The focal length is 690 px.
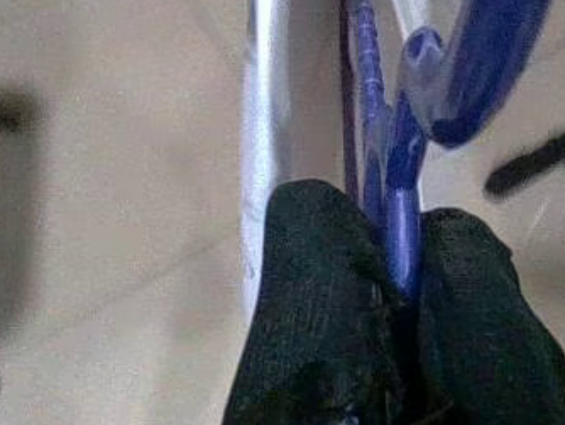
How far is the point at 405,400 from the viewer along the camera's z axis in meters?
0.066

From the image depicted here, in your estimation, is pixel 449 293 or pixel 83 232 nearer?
pixel 449 293

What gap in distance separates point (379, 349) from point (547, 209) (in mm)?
889

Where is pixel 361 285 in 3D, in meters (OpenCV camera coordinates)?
(0.008, 0.007, 0.070)

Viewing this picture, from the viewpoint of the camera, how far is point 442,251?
7.7 cm

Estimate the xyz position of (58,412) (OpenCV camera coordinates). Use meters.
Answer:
(-0.266, 0.237, 0.857)

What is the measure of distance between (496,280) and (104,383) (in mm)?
850

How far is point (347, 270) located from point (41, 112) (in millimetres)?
1053

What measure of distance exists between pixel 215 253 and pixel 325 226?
84.5cm

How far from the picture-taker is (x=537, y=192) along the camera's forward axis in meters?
0.895

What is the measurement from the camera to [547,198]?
35.06 inches

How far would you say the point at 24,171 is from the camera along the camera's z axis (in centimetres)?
100.9

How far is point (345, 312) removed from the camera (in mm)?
66

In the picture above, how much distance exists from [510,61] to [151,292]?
87.6 cm

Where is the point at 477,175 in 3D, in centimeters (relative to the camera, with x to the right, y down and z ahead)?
(26.8, -5.1, 91.5)

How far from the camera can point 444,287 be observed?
0.072m

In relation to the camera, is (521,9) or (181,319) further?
(181,319)

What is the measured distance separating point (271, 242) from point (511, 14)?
0.038 meters

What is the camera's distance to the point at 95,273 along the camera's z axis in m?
0.925

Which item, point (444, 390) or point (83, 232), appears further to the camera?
point (83, 232)

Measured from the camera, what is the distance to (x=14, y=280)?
36.83 inches
